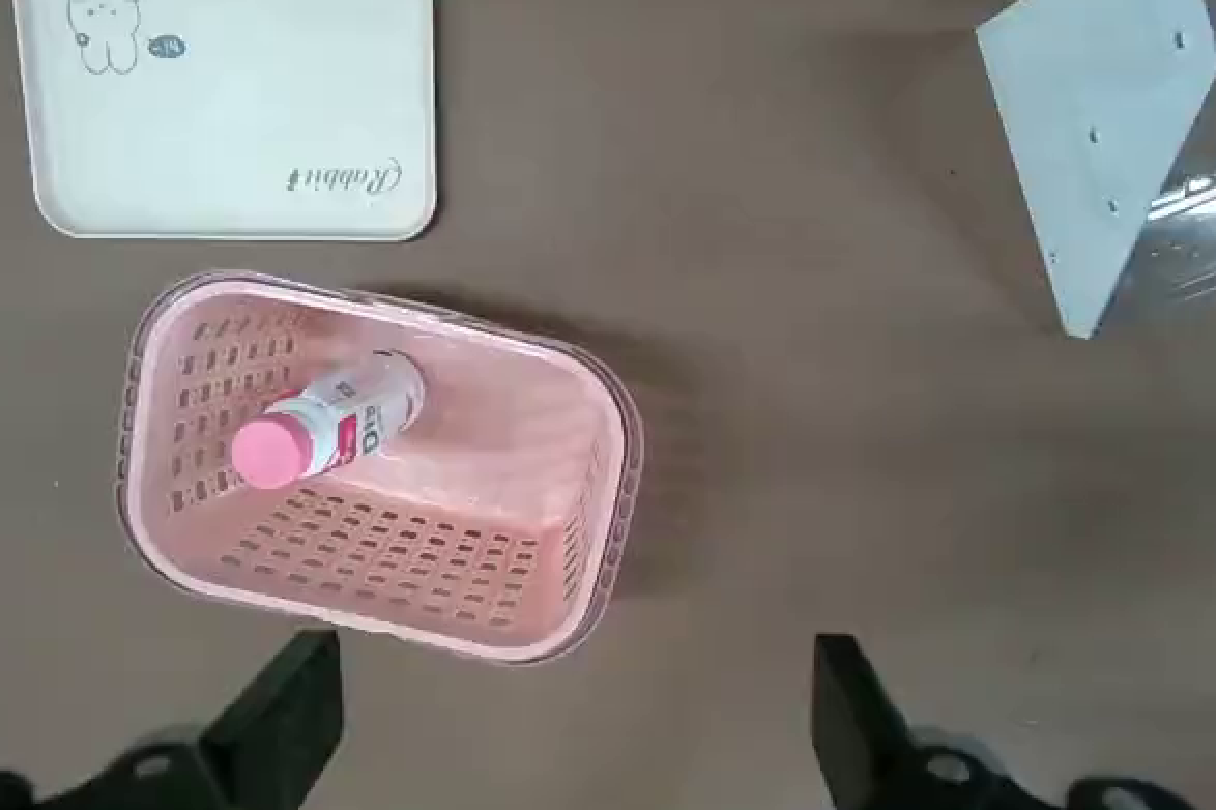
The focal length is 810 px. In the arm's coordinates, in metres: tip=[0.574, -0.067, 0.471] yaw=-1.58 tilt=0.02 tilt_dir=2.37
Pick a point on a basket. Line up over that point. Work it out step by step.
Basket: at (373, 550)
Going straight down, the gripper lands at: (627, 398)
Error right in the picture ~ -0.181 m
Error up in the picture ~ -0.123 m
Picture right, in the arm's axes = (cos(yaw), sin(yaw)) = (cos(-1.58), sin(-1.58)) = (-0.009, -1.000)
Picture up, in the arm's axes = (-sin(yaw), cos(yaw)) = (1.000, -0.009)
Move = error right * picture right + error up * picture up = -0.181 * (-0.009, -1.000) + (-0.123) * (1.000, -0.009) = (-0.121, 0.182) m
New position = tip + move = (0.574, -0.067) + (-0.121, 0.182) = (0.453, 0.115) m
Length of the move = sqrt((-0.121)**2 + 0.182**2) = 0.219 m
Lined up before the move (within 0.02 m)? 0.219 >= 0.02, so no
